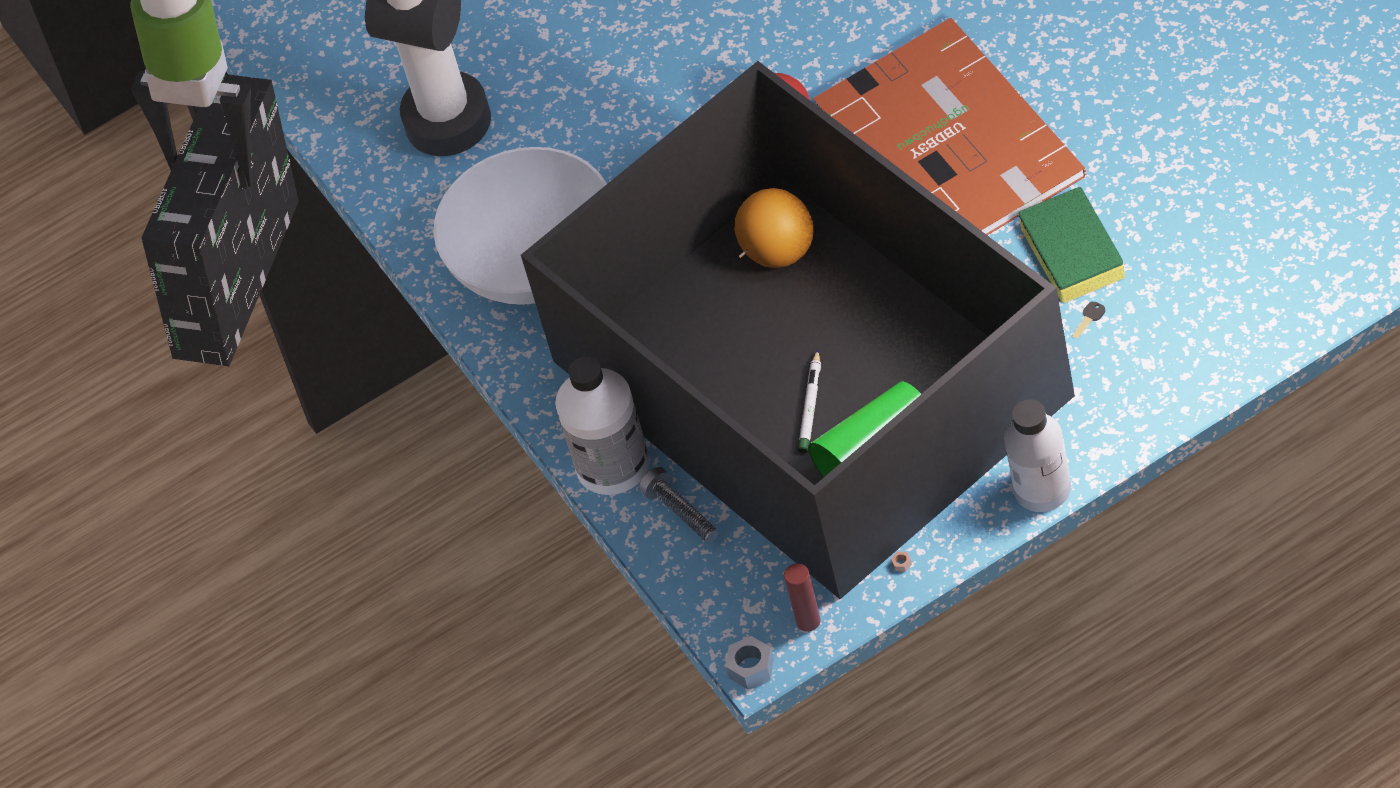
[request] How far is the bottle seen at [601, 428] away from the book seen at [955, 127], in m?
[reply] 0.51m
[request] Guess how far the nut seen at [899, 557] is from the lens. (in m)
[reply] 4.75m
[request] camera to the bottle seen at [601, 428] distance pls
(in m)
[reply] 4.76m
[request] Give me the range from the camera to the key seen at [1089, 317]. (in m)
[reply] 4.87m
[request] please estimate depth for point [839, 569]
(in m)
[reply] 4.71m
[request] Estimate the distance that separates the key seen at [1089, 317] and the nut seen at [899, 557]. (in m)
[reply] 0.31m
